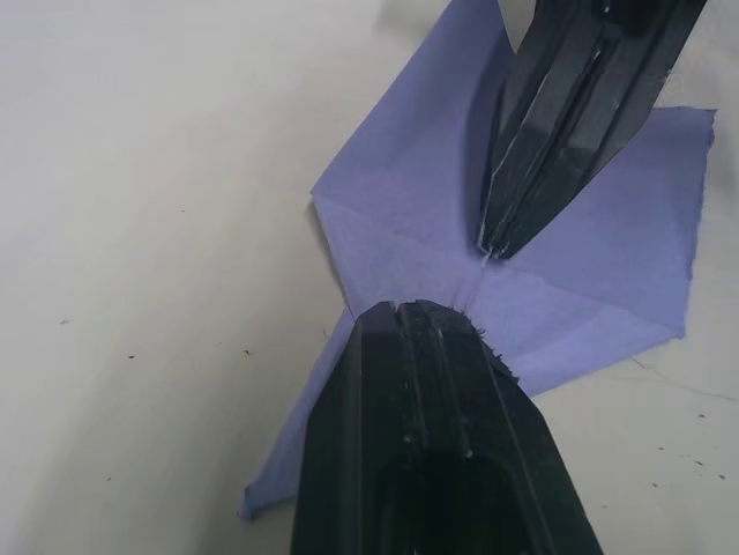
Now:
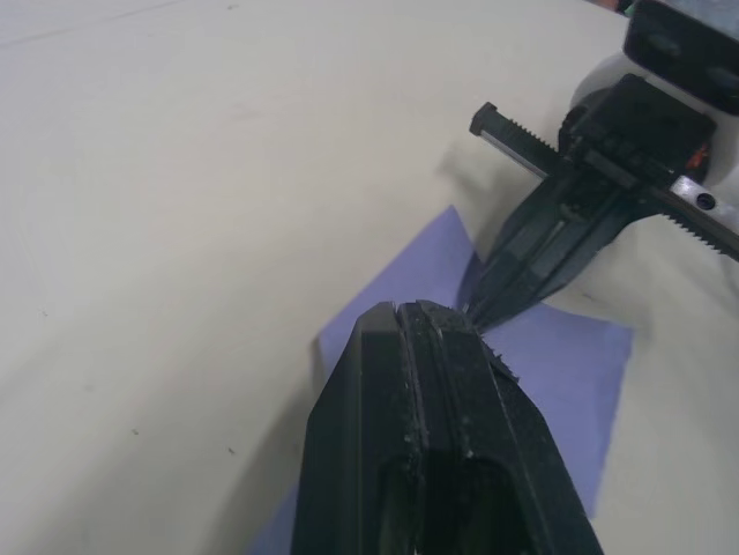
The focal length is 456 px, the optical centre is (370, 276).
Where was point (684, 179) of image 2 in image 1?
out of view
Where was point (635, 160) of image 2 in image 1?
out of view
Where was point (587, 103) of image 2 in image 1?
out of view
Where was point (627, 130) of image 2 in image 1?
out of view
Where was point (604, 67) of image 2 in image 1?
out of view
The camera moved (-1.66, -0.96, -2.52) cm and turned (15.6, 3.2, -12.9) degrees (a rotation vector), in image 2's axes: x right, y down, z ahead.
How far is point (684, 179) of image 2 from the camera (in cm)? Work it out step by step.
Match in image 1: out of view, so can't triangulate
Depth by eye ≈ 14.1 cm
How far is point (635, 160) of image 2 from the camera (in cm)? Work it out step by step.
Match in image 1: out of view, so can't triangulate
Depth by eye ≈ 14.1 cm
